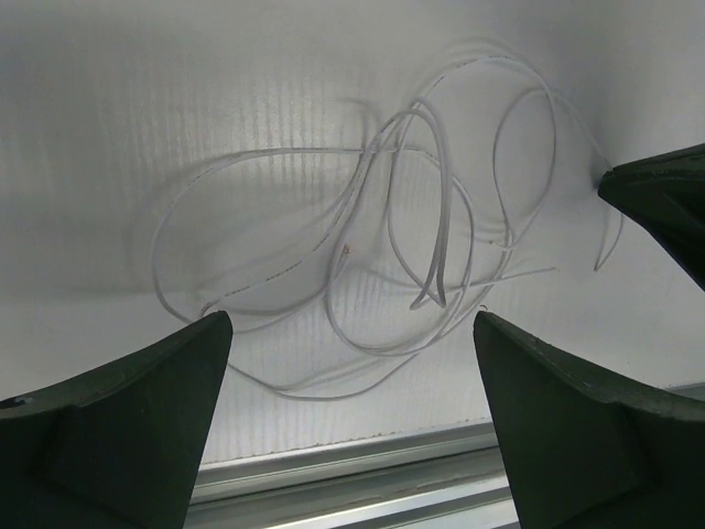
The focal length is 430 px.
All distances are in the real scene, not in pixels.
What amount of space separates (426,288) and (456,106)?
0.075 m

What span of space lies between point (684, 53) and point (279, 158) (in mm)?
199

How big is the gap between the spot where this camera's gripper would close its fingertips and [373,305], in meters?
0.034

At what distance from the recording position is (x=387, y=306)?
18.5 centimetres

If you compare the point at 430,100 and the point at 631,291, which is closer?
the point at 430,100

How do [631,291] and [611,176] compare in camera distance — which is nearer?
[611,176]

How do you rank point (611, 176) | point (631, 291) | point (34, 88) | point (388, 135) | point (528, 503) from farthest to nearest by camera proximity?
point (631, 291) > point (611, 176) > point (388, 135) > point (34, 88) > point (528, 503)

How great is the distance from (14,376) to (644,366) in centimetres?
31.3

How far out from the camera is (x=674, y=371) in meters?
0.272

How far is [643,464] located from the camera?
6.2 centimetres

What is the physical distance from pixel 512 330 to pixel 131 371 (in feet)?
0.320

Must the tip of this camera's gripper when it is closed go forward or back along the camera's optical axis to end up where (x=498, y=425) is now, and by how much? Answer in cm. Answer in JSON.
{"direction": "back", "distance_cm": 2.5}

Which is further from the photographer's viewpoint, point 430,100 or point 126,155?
point 430,100

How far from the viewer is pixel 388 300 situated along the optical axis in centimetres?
18.4

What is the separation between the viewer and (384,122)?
0.162 metres

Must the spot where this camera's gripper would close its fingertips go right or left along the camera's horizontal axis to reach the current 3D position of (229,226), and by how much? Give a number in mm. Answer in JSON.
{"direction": "left", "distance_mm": 43}

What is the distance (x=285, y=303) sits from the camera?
16.9 centimetres

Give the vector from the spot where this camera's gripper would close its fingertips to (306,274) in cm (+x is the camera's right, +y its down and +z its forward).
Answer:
(-1.7, -1.6, 1.9)

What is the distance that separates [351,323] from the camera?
0.594 feet

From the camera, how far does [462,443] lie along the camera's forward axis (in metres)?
0.225

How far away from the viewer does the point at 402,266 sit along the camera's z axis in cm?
18.2

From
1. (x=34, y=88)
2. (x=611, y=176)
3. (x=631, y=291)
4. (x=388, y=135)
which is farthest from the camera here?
(x=631, y=291)

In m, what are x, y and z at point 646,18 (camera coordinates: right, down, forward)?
(0.129, -0.112, 0.189)

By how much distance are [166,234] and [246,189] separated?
31mm

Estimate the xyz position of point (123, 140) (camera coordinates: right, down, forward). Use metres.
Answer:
(-0.073, -0.041, 0.135)

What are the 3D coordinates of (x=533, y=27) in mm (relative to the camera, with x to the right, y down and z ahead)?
(72, -98, 172)
